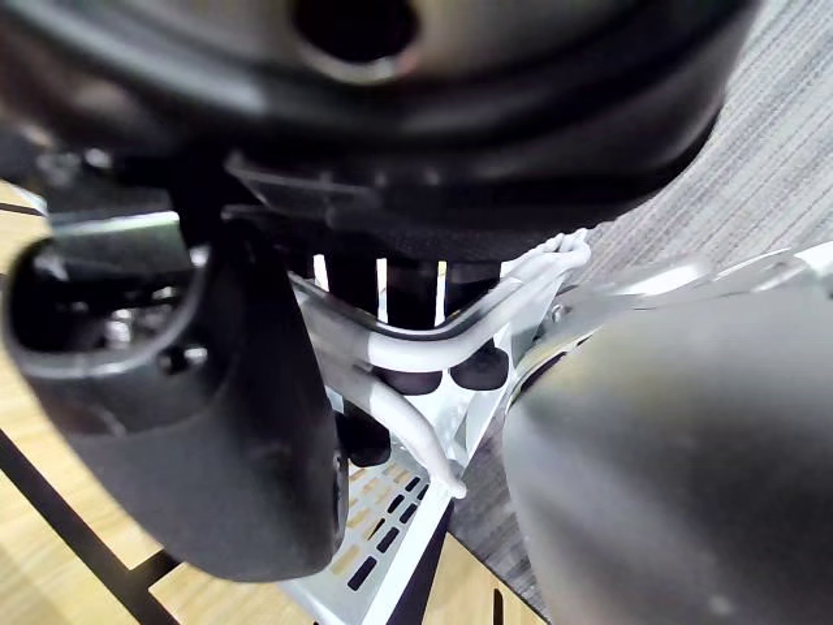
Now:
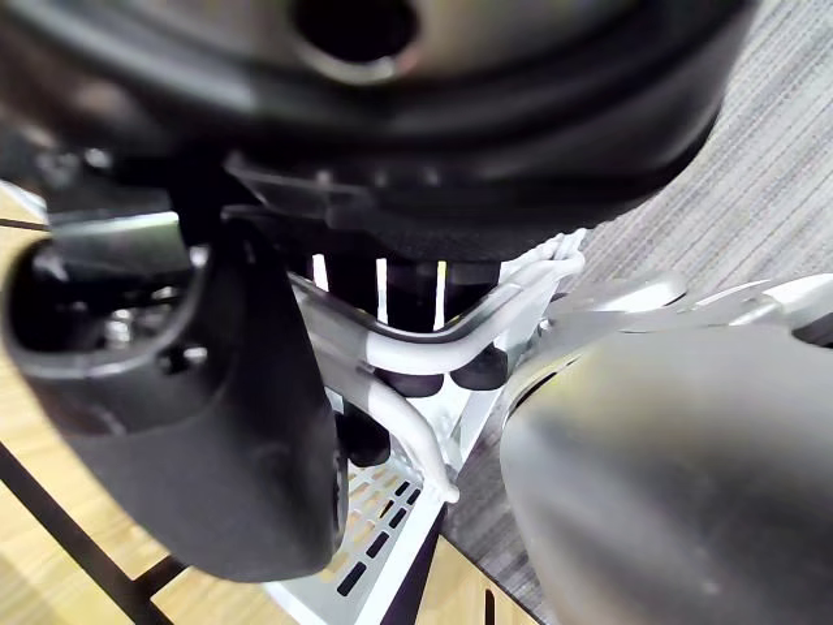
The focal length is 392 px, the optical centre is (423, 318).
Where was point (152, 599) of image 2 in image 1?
[150, 590]
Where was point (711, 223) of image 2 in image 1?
[730, 214]
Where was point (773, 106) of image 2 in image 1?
[795, 93]
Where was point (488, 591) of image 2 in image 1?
[496, 591]
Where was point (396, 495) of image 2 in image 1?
[406, 490]
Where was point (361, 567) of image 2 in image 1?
[371, 561]
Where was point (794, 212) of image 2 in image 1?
[816, 203]
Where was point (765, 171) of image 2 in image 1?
[787, 160]
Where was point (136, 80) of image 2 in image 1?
on the gripper
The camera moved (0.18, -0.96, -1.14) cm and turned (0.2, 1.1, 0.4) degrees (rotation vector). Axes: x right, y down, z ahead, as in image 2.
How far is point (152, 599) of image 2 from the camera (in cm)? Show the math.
In image 1: (150, 590)
Lens distortion: small
With the camera's turn undone = (150, 590) rotated by (-0.2, -1.1, -0.4) degrees = (140, 598)
Parallax in x = 140 - 152 = -12 px
Pixels from centre = 140 - 423 = -283 px
Depth = (focal length · move right - pixels from centre · move ahead) / parallax = (392 · 0.18 - (-283) · (-1.14)) / (-12) = (70.56 - 322.62) / (-12) = -252.06 / (-12) = 21.0 cm
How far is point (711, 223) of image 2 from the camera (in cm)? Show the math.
In image 1: (730, 214)
Lens distortion: small
With the camera's turn undone = (730, 214) rotated by (-0.2, -1.1, -0.4) degrees = (717, 215)
Parallax in y = 215 - 223 = -8 px, too small to triangulate
Estimated depth ≈ 57.0 cm
